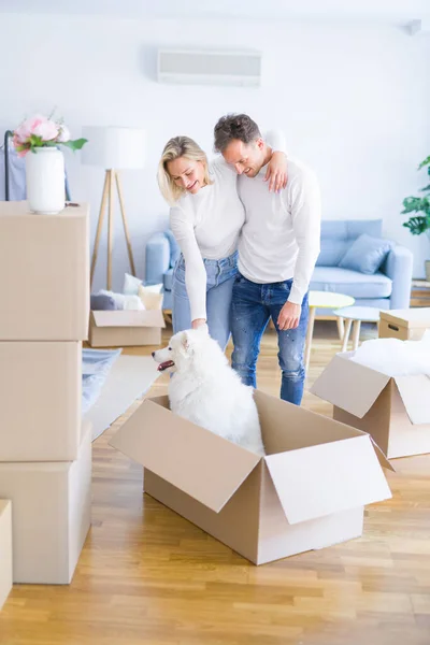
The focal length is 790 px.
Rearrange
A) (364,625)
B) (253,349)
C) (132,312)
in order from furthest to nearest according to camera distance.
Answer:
(132,312) > (253,349) > (364,625)

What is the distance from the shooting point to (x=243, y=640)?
1.98m

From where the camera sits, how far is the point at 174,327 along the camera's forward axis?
310 centimetres

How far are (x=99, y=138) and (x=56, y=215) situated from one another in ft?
12.2

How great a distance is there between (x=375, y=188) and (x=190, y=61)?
1.78 m

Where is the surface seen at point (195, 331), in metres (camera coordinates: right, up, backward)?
(-0.07, -0.03, -2.70)

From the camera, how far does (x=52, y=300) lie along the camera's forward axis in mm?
2064

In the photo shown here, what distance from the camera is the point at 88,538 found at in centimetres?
250

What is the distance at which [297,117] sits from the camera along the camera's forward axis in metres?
6.25

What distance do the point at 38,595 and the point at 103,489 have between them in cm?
74

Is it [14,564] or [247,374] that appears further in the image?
[247,374]

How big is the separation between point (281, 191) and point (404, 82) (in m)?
3.98

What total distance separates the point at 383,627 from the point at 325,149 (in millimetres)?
4789

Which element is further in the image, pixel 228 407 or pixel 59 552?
pixel 228 407

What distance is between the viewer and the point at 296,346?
295 cm

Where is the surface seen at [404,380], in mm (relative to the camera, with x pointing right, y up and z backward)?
(735, -223, -3043)

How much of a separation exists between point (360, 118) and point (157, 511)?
4.42 m

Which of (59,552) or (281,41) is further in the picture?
(281,41)

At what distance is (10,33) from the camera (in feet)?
19.8

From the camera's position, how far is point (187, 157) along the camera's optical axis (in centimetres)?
262

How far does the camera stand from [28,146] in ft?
6.93

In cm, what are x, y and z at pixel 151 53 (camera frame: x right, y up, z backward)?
(-50, 209, -609)

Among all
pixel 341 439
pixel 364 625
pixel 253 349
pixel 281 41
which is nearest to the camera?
pixel 364 625
